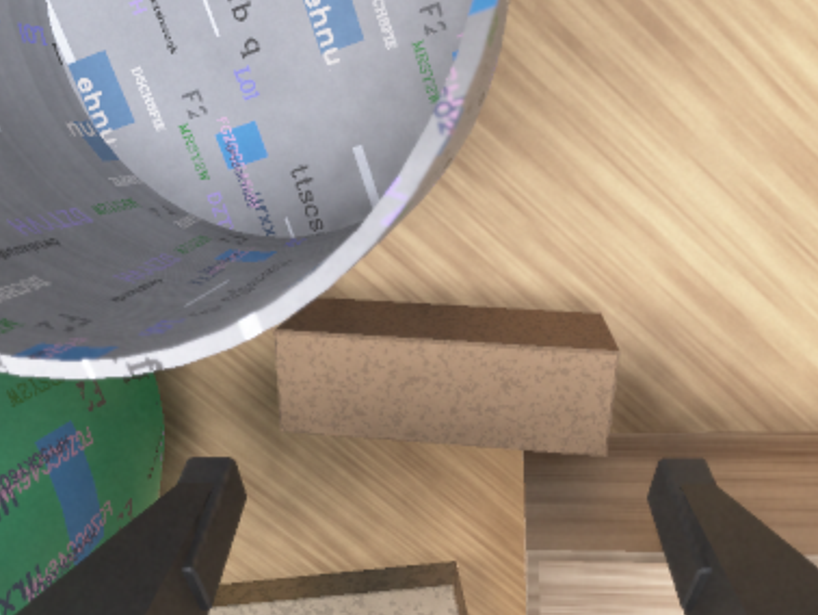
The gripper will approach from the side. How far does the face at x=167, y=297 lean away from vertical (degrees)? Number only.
1
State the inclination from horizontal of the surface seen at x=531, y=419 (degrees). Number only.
0
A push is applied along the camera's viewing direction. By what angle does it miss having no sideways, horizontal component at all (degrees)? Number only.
18
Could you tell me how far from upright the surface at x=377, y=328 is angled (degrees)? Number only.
2
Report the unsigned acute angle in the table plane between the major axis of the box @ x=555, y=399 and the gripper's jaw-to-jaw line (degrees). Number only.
2
